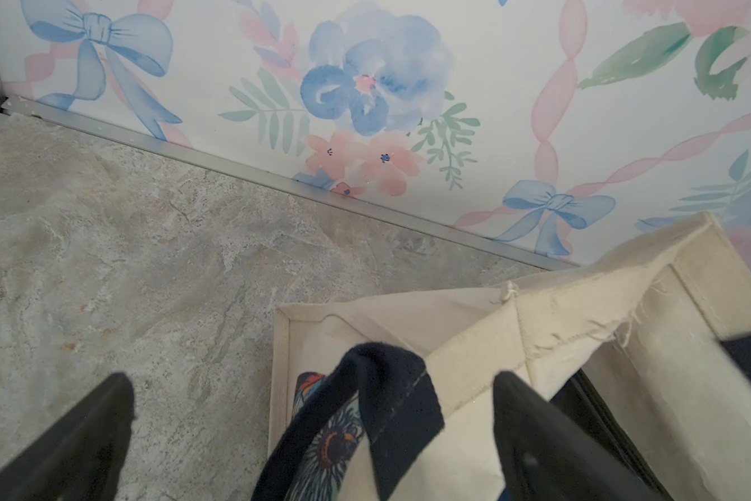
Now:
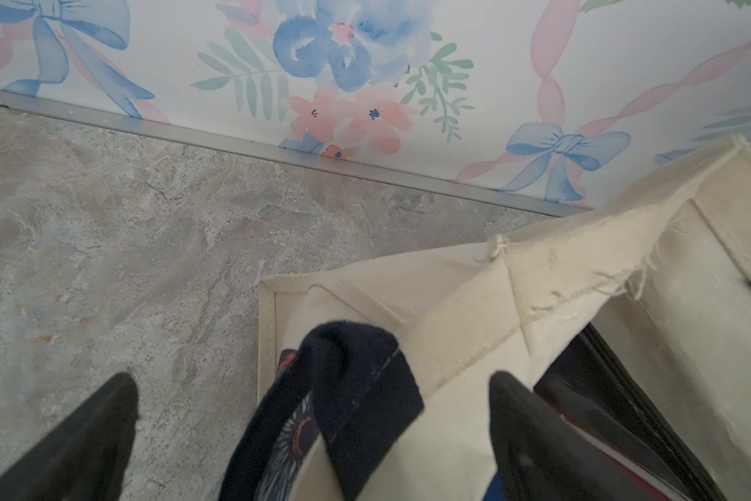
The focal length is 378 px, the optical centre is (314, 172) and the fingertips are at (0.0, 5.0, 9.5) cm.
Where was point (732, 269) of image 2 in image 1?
[704, 328]
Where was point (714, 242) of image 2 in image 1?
[689, 303]
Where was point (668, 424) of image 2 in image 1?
[649, 468]
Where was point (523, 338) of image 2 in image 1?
[527, 373]
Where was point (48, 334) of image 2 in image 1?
[72, 342]
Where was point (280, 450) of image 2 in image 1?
[309, 460]
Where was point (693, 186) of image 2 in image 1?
[672, 252]
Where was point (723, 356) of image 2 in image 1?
[697, 406]
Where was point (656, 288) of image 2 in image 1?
[640, 340]
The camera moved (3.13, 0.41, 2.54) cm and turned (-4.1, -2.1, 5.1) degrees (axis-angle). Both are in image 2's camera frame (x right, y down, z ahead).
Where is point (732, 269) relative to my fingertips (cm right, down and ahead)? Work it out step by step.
In image 1: (704, 328)
Lens distortion: small
Corrected for the turn = (704, 328) rotated by (4.1, 2.1, -5.1) degrees = (735, 267)
Shift in x = 735 − 732 = 3 px, too small to triangulate
Estimated depth ≈ 17.9 cm
Right of the camera ≈ 19.9 cm
Down from the camera ≈ 4.3 cm
Offset = (right, down, depth) − fingertips = (19.9, 4.3, 17.9) − (0.0, 5.0, 9.5) = (19.9, -0.7, 8.4) cm
Between the fingers? no
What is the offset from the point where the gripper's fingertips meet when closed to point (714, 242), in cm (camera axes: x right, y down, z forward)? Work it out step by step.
In image 1: (689, 303)
Lens distortion: small
Corrected for the turn = (689, 303) rotated by (4.1, 2.1, -5.1) degrees = (719, 243)
Shift in x = 719 − 714 = 5 px, too small to triangulate
Estimated depth ≈ 18.2 cm
Right of the camera ≈ 19.3 cm
Down from the camera ≈ 3.1 cm
Offset = (right, down, depth) − fingertips = (19.3, 3.1, 18.2) − (0.0, 5.0, 9.5) = (19.3, -1.9, 8.7) cm
Between the fingers? no
